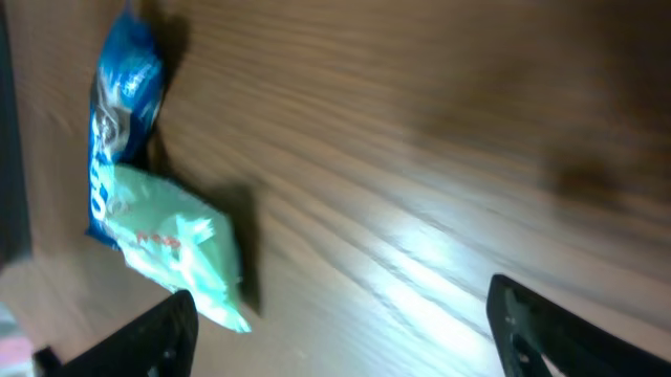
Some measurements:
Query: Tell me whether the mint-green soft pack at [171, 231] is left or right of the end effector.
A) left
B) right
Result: A
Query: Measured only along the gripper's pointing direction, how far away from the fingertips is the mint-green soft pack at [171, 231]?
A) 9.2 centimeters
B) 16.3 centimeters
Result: A
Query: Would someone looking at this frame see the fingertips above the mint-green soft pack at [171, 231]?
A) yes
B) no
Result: B
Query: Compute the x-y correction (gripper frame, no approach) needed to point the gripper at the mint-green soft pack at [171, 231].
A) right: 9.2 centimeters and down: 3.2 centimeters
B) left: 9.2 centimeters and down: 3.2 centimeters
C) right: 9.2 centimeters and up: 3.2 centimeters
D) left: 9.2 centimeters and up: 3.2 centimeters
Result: B
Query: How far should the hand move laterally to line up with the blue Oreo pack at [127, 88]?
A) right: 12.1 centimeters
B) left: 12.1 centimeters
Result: B
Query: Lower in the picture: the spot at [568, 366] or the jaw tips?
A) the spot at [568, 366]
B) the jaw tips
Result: A
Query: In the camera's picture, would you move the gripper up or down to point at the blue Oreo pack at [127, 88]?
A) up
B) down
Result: A
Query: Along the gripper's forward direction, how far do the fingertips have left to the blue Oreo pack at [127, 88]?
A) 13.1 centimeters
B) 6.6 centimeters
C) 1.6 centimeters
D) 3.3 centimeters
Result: A
